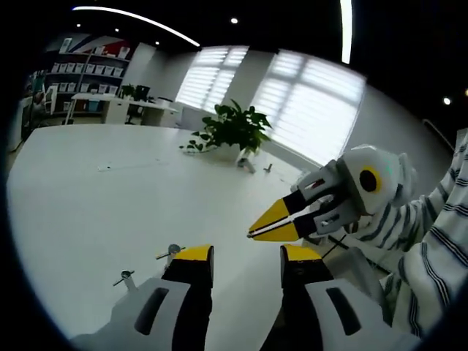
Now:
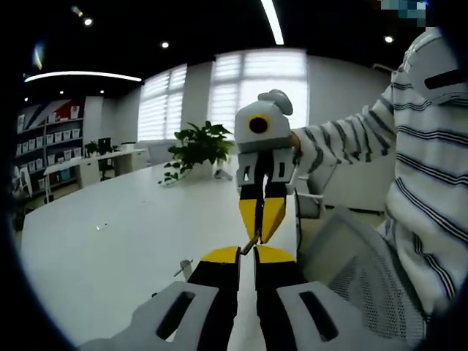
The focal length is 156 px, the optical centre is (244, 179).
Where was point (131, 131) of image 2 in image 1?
[173, 89]
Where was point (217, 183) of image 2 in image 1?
[238, 171]
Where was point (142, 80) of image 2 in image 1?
[200, 46]
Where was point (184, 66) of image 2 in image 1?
[245, 48]
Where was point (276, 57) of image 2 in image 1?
[336, 73]
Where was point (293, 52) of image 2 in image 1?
[355, 75]
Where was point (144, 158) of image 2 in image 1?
[175, 118]
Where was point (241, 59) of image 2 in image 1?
[303, 62]
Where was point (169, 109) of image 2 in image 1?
[216, 82]
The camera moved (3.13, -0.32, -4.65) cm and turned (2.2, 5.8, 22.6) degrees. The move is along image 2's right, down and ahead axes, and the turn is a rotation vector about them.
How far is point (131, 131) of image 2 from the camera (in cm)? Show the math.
In image 1: (173, 89)
Lens distortion: too large to triangulate
Depth ≈ 351.8 cm
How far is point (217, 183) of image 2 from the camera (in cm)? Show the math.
In image 1: (238, 171)
Lens distortion: small
Without the rotation = (238, 171) rotated by (-2.2, -5.8, -22.6) degrees = (221, 183)
Shift in x = 221 − 217 = 4 px, too small to triangulate
Depth ≈ 87.6 cm
